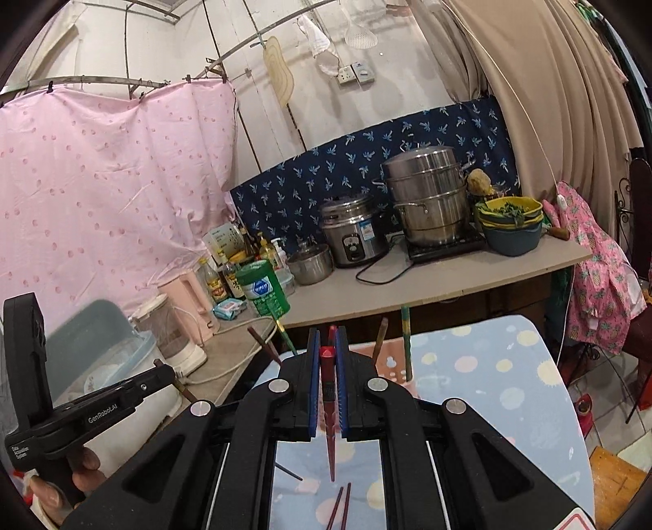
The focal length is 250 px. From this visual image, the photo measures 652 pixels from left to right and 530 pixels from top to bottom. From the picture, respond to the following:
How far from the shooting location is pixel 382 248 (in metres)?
1.002

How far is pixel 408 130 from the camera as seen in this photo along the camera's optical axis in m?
0.959

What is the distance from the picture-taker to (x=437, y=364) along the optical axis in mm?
459

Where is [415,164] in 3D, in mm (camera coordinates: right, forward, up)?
(274, 707, 343)

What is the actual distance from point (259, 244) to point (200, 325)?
58.9 cm

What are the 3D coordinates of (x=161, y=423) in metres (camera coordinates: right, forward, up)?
(-0.400, 0.429, -0.358)

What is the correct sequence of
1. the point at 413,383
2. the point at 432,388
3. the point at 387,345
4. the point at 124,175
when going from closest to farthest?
the point at 413,383, the point at 387,345, the point at 432,388, the point at 124,175

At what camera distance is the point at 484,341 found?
17.80 inches

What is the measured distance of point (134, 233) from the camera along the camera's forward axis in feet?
2.302

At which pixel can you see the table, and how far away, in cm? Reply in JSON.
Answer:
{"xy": [509, 367], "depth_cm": 35.9}

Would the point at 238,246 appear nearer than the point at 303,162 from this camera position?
No

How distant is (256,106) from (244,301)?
1059mm

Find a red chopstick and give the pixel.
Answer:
[329, 420]

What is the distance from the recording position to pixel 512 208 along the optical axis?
1.894 ft

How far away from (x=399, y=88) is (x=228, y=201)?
3.575 ft

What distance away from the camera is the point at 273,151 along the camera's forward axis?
4.091 feet

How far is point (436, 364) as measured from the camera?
46.0 cm

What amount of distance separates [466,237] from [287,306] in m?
0.669

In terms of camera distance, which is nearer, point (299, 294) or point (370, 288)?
point (370, 288)
